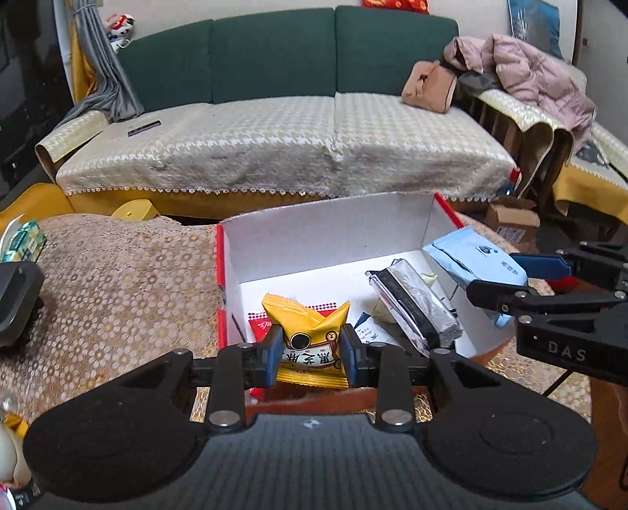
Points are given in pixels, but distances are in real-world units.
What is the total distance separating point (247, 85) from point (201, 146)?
60.6 centimetres

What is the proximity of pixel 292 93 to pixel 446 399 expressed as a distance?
4.856 feet

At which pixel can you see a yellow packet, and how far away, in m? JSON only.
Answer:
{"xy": [308, 334], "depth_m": 0.150}

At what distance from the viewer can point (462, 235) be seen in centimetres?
21.3

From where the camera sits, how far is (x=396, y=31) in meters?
1.04

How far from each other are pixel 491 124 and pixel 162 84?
161.6 cm

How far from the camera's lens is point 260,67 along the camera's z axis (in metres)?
1.19

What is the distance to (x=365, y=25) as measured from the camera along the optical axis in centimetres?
104.2

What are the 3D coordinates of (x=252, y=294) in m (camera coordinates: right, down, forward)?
(-0.078, 0.043, 0.384)

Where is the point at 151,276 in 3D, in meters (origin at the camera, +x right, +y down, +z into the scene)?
(-0.249, 0.023, 0.412)

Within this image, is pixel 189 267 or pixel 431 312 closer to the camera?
pixel 431 312

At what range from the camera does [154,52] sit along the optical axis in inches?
43.94

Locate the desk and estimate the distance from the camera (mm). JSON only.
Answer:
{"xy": [118, 298], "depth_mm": 379}

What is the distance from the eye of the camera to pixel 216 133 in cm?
91.3

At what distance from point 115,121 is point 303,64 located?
42.95 inches

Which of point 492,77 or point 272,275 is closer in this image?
point 272,275

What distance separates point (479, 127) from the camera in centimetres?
97.3

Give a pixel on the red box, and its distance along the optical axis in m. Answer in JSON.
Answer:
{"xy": [334, 243], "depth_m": 0.383}

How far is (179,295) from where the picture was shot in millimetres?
387

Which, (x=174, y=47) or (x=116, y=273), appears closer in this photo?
(x=116, y=273)
